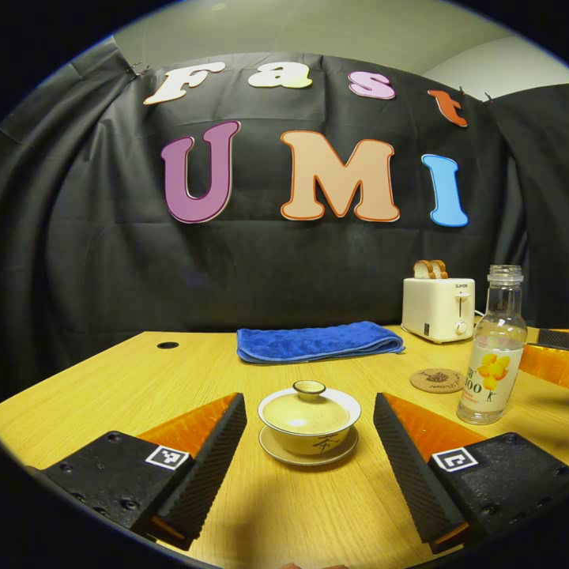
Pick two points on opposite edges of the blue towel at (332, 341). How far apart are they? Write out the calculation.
True size: about 32.8 cm
Edges: (237, 347), (400, 337)
Size in the image = sqrt((400 - 237)^2 + (347 - 337)^2) = 163 px
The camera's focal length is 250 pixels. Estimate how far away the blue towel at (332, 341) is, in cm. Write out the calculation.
Distance from the camera = focal length * true size / size in the image = 250 * 32.8 / 163 = 50.3 cm
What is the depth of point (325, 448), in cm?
16.7
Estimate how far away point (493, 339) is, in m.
0.19
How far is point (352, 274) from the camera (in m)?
0.68
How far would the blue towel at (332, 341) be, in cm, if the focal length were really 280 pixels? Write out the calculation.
Distance from the camera = focal length * true size / size in the image = 280 * 32.8 / 163 = 56.3 cm
